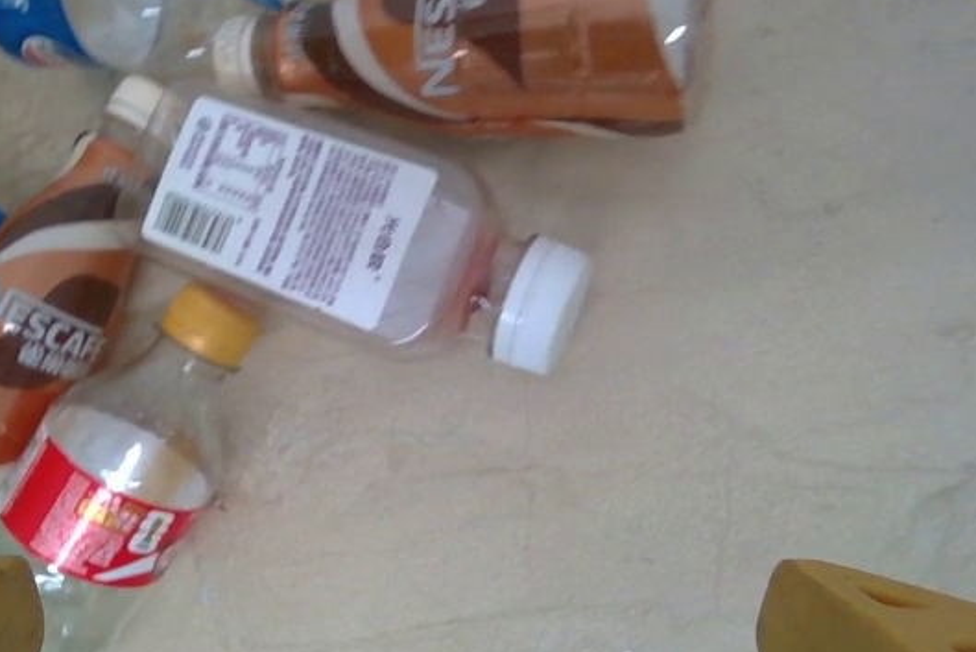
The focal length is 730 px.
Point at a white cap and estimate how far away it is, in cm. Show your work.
Position in the image: (552, 279)
Opposite edges: (520, 367), (565, 246)
Apparent size = sqrt((565 - 520)^2 + (367 - 246)^2) = 129 px
Actual size ≈ 3.7 cm
Depth = focal length * actual size / apparent size = 730 * 3.7 / 129 = 20.9 cm
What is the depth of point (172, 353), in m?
0.239
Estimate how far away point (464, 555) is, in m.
0.244
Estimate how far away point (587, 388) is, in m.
0.239
